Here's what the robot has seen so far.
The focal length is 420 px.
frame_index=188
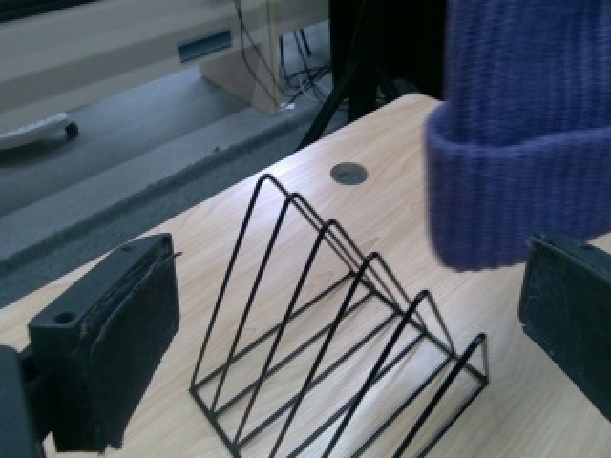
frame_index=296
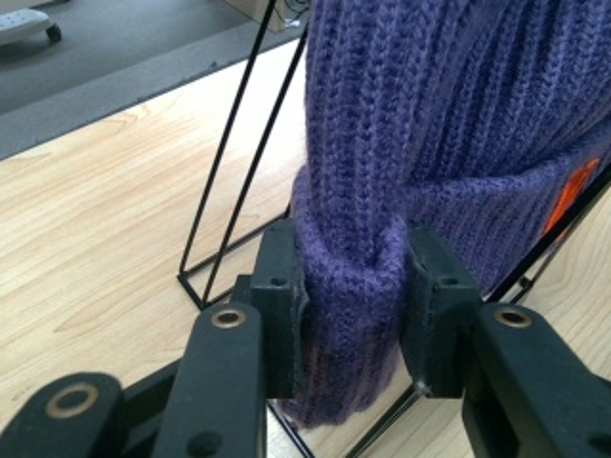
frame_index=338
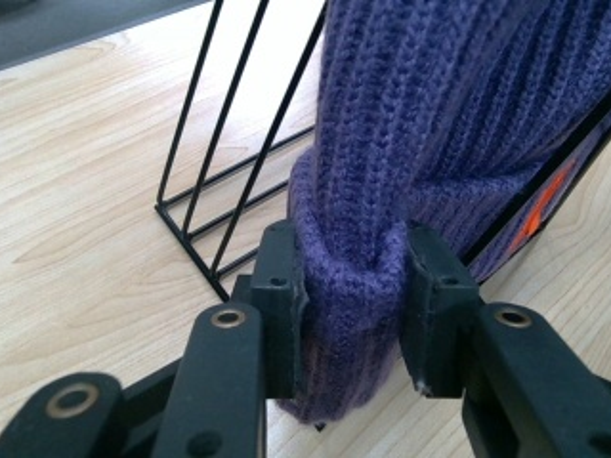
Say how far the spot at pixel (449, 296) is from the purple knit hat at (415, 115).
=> ~0.03 m
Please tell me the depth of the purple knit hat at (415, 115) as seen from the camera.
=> ~0.07 m
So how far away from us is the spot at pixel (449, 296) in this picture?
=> ~0.07 m
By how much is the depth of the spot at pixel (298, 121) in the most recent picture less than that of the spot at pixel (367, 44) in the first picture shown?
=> 0.91 m
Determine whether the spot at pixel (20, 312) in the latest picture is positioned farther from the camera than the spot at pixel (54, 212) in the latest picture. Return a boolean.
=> False
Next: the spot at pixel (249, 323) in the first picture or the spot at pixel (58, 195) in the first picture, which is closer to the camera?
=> The spot at pixel (249, 323) in the first picture
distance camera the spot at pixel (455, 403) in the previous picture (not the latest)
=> ~0.24 m
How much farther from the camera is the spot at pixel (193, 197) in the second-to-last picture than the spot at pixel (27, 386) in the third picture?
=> 0.14 m
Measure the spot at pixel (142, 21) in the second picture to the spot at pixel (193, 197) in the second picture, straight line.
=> ~1.61 m
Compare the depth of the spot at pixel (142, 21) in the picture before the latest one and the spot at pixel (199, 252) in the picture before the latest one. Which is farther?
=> The spot at pixel (142, 21) in the picture before the latest one
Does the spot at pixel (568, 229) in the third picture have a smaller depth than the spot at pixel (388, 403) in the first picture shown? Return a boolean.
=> True
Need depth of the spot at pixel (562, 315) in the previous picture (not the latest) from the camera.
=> ~0.28 m
